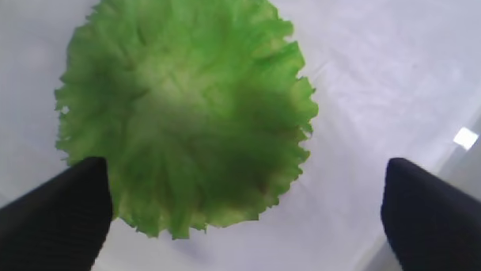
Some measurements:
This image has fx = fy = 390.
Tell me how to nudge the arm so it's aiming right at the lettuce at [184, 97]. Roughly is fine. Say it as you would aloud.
Left: three centimetres, then up: one centimetre.

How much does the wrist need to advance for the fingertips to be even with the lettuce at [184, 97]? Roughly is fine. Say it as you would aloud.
Six centimetres.

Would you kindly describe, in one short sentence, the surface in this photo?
It is a pale, whitish surface with a slight shine.

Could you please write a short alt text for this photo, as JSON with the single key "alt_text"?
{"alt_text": "A green, ruffled, lettuce-like item on a pale surface, with two dark gripper fingers at the sides"}

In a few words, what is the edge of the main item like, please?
Ruffled and jagged

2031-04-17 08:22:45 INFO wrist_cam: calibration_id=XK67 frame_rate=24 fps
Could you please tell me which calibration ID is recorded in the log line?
The calibration ID recorded is XK67.

